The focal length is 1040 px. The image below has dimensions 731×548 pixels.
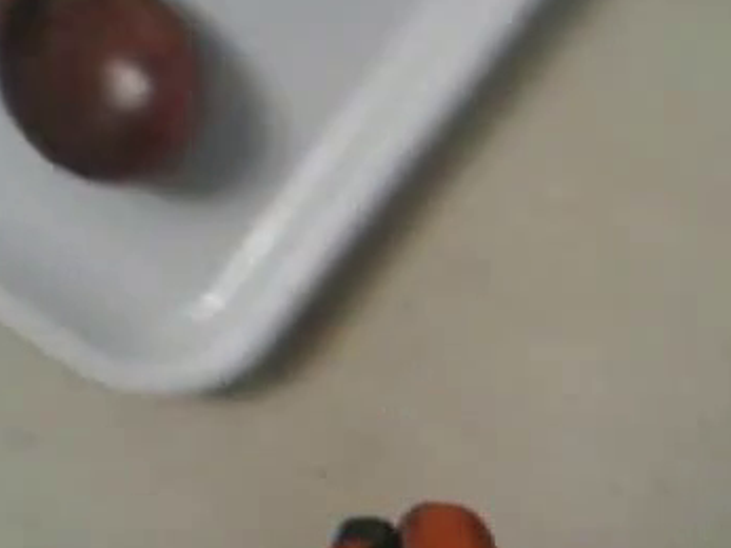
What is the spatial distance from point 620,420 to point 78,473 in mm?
129

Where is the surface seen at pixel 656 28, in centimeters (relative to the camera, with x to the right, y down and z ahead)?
(6.1, -5.1, 22.0)

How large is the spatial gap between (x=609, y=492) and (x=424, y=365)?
0.170 ft

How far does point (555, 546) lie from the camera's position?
24.0 centimetres

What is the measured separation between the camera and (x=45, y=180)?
24.1 cm

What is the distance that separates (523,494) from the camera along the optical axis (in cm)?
23.9

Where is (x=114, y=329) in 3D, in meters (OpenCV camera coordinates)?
(-0.058, 0.013, 0.244)

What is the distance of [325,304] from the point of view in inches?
9.37

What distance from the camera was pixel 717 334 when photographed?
228 mm

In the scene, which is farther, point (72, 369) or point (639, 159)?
point (72, 369)

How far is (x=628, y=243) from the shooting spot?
22.7cm

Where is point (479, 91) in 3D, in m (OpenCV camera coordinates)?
(0.025, -0.039, 0.227)

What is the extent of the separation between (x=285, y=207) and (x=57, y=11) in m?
0.062

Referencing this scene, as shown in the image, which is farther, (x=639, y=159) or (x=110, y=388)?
(x=110, y=388)

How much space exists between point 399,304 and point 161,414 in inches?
2.49

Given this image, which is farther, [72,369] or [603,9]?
[72,369]

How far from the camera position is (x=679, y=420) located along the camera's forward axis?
232 millimetres

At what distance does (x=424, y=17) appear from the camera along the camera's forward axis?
224mm

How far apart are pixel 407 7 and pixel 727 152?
0.075 meters

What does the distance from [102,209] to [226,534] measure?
8.3cm

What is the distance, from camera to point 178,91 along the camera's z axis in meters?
0.223
